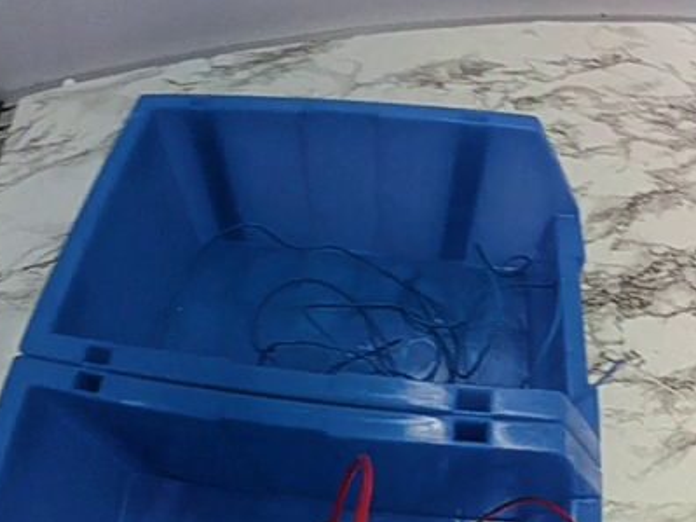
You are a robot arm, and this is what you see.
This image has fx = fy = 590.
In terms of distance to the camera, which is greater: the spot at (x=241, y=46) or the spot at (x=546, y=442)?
the spot at (x=241, y=46)
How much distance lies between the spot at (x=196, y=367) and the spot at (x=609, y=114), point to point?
39.0 cm
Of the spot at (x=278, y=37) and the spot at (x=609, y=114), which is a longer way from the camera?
the spot at (x=278, y=37)
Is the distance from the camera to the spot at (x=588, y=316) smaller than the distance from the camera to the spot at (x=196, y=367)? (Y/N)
N
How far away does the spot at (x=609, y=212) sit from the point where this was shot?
37.8 cm
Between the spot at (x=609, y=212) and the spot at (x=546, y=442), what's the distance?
24.7 cm
